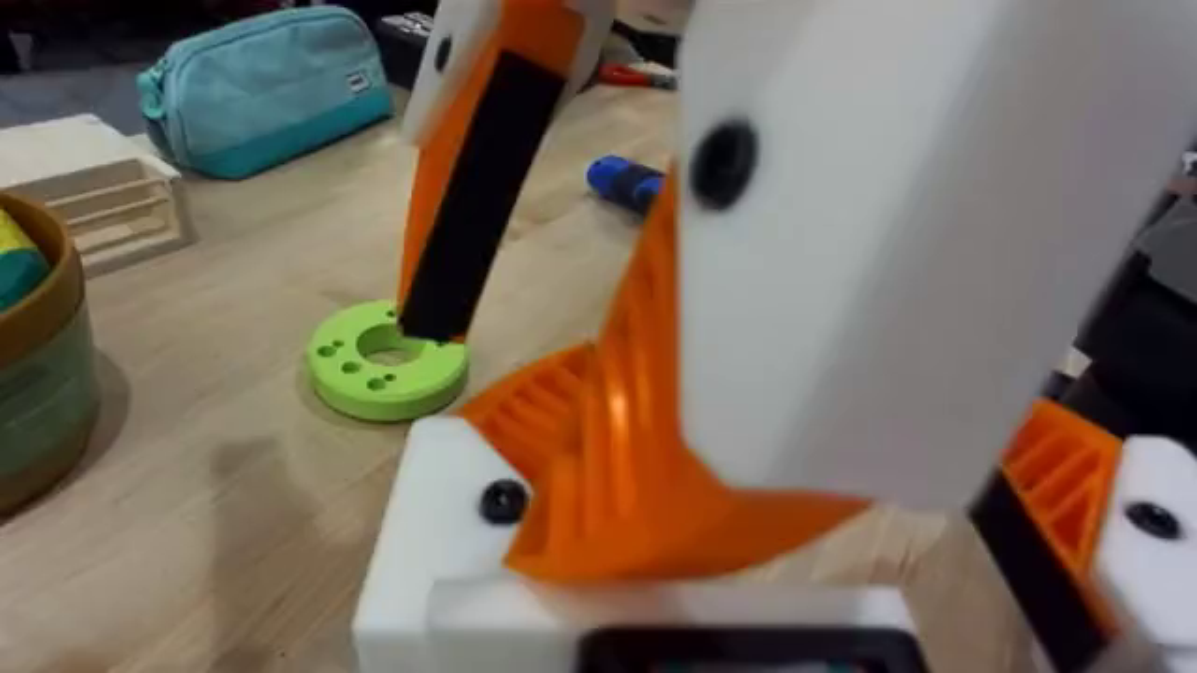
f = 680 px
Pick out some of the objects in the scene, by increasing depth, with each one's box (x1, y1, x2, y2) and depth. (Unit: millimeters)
- brown and green cup: [0, 193, 99, 514]; 279 mm
- green round disc: [305, 301, 468, 422]; 373 mm
- white wooden box: [0, 114, 195, 277]; 436 mm
- teal pencil case: [137, 6, 393, 179]; 530 mm
- red tool: [598, 65, 677, 90]; 876 mm

